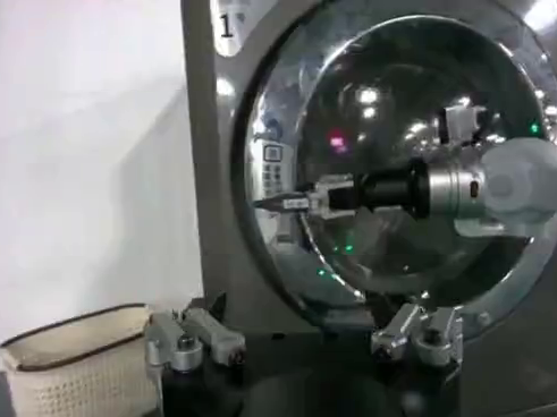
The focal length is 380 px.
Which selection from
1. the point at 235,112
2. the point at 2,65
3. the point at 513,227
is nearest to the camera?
the point at 513,227

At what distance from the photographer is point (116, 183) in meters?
1.299

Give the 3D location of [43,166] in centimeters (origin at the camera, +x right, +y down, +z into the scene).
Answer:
(-79.1, -14.3, 126.6)

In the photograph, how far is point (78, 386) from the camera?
0.734 metres

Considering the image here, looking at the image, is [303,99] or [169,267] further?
[169,267]

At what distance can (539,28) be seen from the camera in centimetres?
62.3

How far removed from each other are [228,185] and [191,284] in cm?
85.2

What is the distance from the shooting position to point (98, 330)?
3.014 ft

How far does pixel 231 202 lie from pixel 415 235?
11.12 inches

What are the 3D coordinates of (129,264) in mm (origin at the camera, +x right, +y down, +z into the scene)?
(-516, 195, 1303)

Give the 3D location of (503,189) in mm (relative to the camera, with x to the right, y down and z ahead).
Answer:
(226, -19, 371)

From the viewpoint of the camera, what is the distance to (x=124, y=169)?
130.3cm

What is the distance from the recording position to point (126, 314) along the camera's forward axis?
964 millimetres

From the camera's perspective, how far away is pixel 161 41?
1.318m

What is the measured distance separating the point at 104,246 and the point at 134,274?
0.457 ft

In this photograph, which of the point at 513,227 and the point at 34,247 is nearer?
the point at 513,227

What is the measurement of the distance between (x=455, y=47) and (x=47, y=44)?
1302 millimetres

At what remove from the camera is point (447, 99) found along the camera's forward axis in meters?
0.578

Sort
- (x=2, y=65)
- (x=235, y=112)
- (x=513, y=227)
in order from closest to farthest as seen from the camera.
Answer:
(x=513, y=227)
(x=235, y=112)
(x=2, y=65)

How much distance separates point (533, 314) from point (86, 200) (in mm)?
1296

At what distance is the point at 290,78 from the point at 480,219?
31.0 centimetres

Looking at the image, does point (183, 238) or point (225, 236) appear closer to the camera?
point (225, 236)

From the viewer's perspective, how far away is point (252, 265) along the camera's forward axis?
57.8cm
